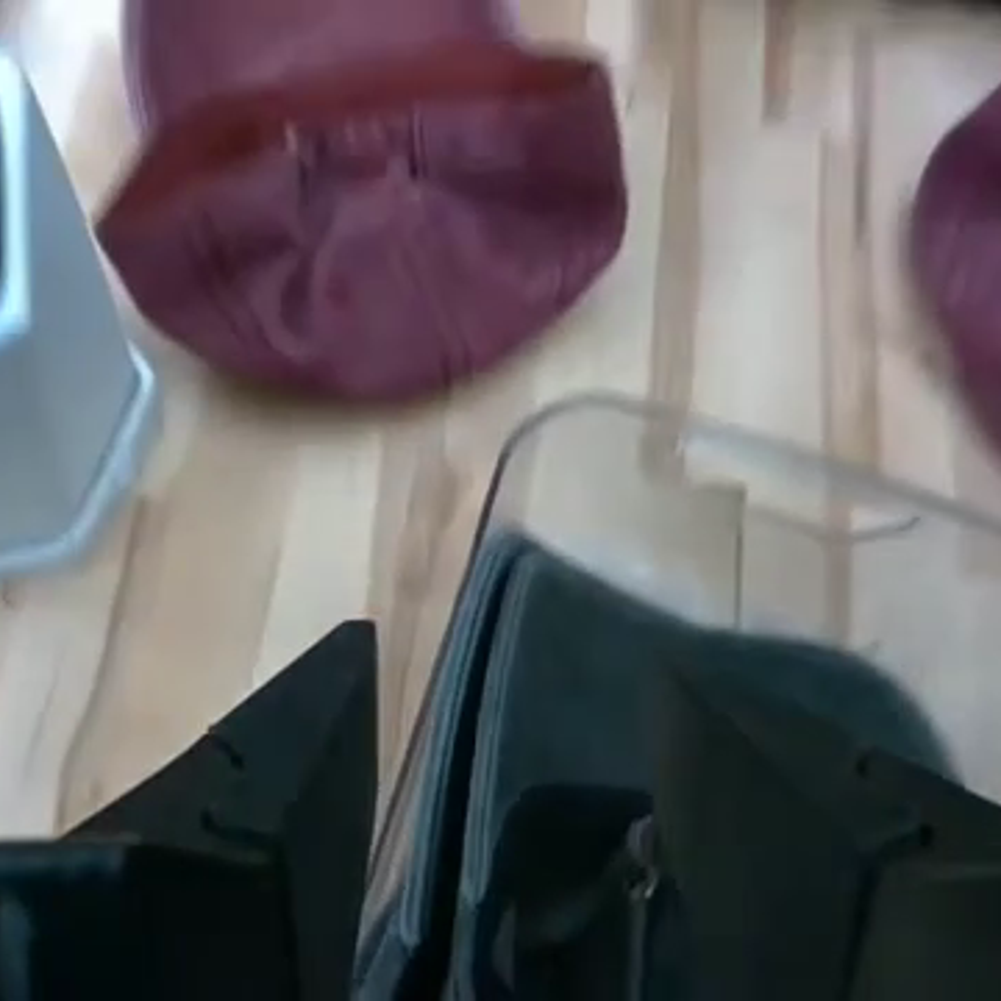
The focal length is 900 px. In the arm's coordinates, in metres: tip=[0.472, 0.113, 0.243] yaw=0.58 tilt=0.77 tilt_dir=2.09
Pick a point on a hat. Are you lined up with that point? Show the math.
Hat: at (766, 707)
Where the gripper would land if it went straight down: (450, 802)
Gap right in the image ≈ 0.019 m
Gap up in the image ≈ -0.010 m (measured in the arm's xy plane; from this camera angle, the point appears above the landing spot)
Image right, in the arm's axes = (cos(yaw), sin(yaw)) = (cos(0.58), sin(0.58)) = (0.836, 0.548)
Image up, in the arm's axes = (-sin(yaw), cos(yaw)) = (-0.548, 0.836)
Move = gap right * image right + gap up * image up = 0.019 * (0.836, 0.548) + (-0.010) * (-0.548, 0.836) = (0.021, 0.002) m
New position = tip + move = (0.472, 0.113) + (0.021, 0.002) = (0.493, 0.115) m
Distance to move = sqrt(0.021^2 + 0.002^2) = 0.021 m
Lined up (within 0.02 m)? 0.021 >= 0.02, so no
